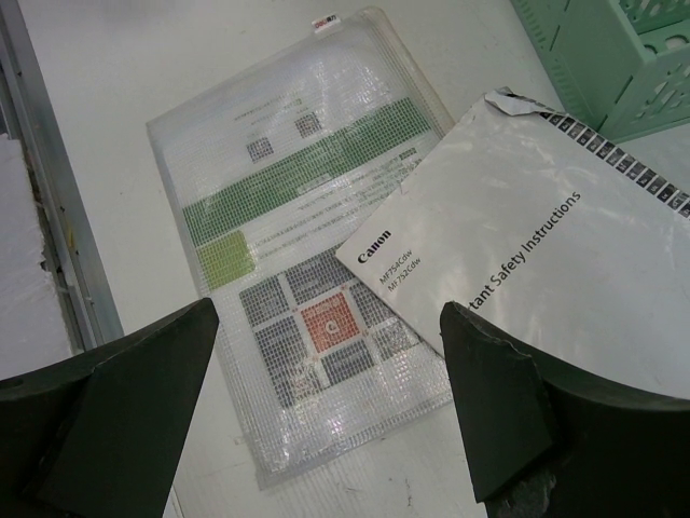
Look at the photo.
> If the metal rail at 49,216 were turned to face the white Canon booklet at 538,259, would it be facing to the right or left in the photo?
Right.
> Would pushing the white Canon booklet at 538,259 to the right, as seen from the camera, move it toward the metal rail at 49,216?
No.
